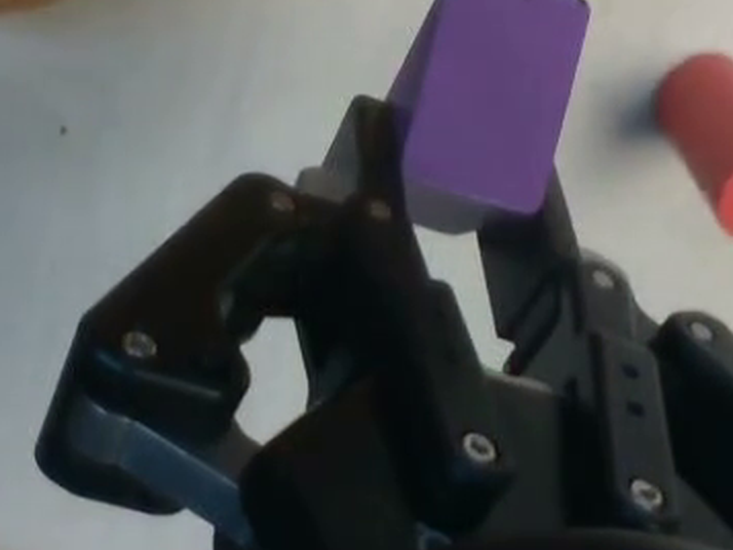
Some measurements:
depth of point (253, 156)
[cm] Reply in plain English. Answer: I'd say 40.4 centimetres.
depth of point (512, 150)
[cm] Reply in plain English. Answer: I'd say 22.2 centimetres.
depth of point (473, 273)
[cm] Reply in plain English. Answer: I'd say 43.9 centimetres.
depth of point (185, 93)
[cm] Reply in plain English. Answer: I'd say 38.9 centimetres.
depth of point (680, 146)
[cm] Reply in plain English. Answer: I'd say 39.2 centimetres.
